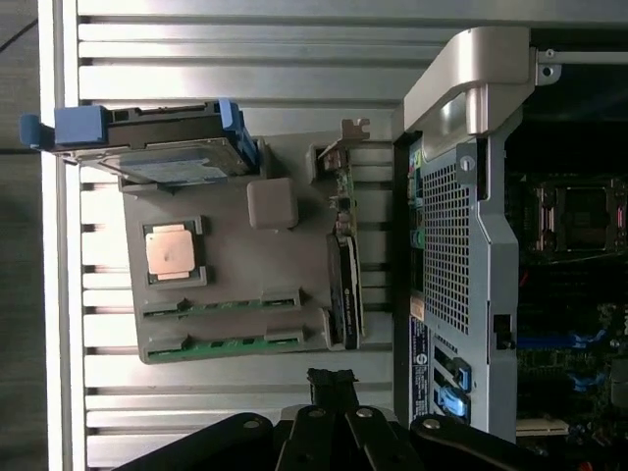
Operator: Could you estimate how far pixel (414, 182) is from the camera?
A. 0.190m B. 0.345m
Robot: B.
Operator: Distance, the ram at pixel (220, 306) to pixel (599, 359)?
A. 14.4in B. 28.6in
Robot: A.
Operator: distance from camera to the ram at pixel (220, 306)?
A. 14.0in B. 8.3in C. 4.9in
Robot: A.
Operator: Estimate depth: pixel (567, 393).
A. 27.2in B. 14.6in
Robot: B.
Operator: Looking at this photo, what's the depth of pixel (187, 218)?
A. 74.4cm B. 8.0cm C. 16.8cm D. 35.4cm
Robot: D.
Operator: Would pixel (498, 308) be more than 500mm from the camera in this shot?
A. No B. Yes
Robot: A.
